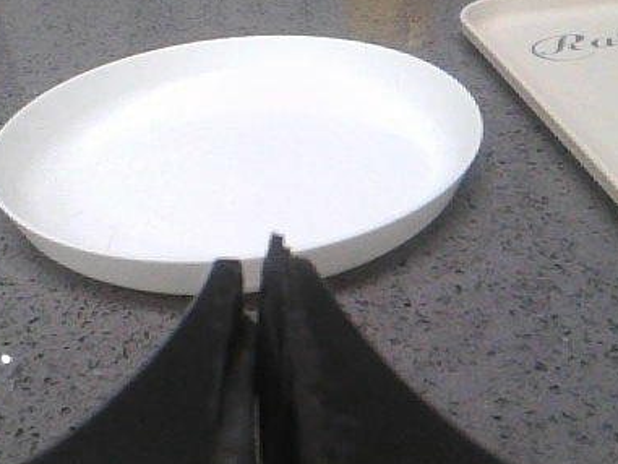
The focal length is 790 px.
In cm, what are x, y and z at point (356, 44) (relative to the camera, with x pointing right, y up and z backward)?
(2.2, 8.7, -36.5)

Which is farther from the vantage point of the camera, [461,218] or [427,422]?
[461,218]

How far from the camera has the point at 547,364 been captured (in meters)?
0.214

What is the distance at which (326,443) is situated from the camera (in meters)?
0.074

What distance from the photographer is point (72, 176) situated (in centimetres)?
31.1

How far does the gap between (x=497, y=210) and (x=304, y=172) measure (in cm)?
7.3

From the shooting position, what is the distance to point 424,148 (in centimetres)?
31.2

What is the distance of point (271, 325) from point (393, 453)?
39 millimetres

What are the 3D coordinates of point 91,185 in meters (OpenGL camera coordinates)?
(-0.085, 0.018, -0.307)

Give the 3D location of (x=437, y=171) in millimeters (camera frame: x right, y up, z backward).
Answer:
(47, 22, -294)

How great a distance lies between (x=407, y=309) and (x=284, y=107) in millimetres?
150

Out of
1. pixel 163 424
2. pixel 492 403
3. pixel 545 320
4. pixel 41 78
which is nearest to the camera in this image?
pixel 163 424

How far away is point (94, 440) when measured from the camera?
2.85 inches

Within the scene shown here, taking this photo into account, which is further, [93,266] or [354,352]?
[93,266]

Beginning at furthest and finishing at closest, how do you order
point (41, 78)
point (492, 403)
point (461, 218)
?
point (41, 78) → point (461, 218) → point (492, 403)

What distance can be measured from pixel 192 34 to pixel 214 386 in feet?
1.340

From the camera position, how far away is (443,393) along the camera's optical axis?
20.7 cm

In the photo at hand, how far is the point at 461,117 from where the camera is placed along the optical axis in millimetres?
304

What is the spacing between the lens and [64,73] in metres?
0.418

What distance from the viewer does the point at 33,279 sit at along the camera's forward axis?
10.16 inches

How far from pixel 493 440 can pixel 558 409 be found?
0.76 inches

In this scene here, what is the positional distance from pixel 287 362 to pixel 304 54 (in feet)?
0.994

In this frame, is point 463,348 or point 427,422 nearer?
point 427,422
